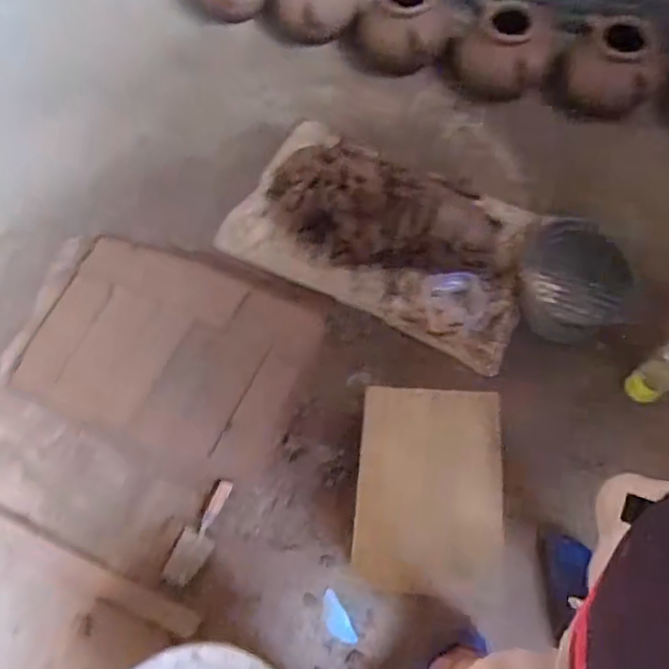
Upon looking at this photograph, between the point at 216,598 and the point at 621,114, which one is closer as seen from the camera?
the point at 216,598

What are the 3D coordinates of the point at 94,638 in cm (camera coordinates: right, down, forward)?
(-55.1, 69.8, 136.5)

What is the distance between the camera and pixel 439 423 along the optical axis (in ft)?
4.438

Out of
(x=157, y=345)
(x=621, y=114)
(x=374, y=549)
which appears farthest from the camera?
(x=621, y=114)

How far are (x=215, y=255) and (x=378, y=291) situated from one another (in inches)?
17.95

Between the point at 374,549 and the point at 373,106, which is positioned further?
the point at 373,106

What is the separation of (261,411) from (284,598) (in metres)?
0.439

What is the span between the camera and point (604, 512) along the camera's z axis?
784 mm

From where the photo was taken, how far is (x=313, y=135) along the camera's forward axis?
5.891 ft

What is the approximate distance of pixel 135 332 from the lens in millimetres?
1513

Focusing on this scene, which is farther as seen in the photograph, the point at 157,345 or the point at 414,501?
the point at 157,345

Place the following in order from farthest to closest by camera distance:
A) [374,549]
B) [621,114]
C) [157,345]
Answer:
[621,114]
[157,345]
[374,549]

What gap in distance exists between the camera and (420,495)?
1.355 m

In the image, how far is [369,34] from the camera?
6.229 feet

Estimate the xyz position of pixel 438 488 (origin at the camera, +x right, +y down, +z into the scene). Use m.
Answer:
(0.239, 0.351, 1.358)

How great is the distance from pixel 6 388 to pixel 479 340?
1.207 metres

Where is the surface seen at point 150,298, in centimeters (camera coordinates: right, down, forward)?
(-47.2, -9.3, 152.3)

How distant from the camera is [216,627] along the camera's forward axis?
133.0 cm

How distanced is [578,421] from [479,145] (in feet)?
3.155

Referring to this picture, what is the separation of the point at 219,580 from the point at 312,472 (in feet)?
1.051

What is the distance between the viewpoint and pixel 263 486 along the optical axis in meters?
1.401

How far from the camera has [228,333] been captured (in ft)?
5.080

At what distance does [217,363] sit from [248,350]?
8.4 centimetres
